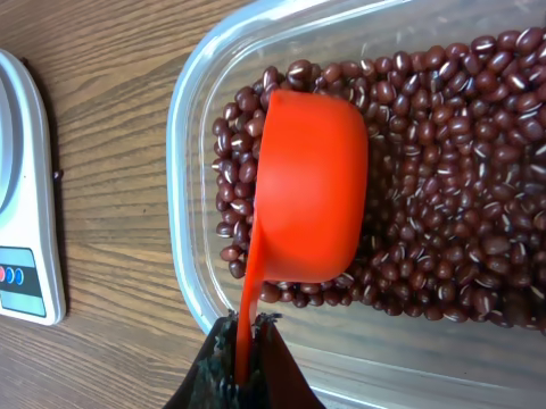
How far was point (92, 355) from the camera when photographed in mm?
270

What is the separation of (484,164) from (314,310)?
0.341 ft

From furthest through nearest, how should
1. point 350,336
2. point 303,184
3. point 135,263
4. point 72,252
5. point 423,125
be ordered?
point 72,252, point 135,263, point 350,336, point 423,125, point 303,184

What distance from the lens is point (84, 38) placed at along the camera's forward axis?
0.26 m

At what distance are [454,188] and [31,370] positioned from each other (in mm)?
366

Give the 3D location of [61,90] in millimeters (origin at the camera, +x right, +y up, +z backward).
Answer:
(-160, 87, -270)

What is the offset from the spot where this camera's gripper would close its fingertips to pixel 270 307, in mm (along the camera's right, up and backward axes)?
(3, -20, -102)

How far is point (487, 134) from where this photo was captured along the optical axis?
11.6 centimetres

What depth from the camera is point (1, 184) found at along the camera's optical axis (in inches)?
9.95

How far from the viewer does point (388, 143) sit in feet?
0.42

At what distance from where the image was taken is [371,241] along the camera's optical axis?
0.13 meters

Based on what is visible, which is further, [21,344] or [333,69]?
[21,344]

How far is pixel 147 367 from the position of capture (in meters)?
0.24

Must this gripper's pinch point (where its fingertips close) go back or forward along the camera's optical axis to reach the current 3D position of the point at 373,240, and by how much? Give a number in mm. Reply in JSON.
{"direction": "forward", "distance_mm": 38}

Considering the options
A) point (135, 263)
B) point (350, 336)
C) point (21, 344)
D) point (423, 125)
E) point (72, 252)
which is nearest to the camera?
point (423, 125)

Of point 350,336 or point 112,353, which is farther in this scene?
point 112,353

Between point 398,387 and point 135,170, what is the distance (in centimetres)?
19.3

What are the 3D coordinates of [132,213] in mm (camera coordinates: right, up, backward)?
(-94, -6, -242)

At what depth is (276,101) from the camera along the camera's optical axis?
0.10m

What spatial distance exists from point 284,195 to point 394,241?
54mm

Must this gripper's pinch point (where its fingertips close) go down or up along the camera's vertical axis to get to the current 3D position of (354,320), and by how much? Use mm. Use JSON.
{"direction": "down", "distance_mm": 20}

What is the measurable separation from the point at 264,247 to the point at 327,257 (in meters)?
0.02

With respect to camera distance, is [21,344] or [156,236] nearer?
[156,236]

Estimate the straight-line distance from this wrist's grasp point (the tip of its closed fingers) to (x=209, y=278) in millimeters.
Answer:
40

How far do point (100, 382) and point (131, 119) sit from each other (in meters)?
0.19

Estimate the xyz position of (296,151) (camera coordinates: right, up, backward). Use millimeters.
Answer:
(6, 14, -98)

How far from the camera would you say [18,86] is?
0.26m
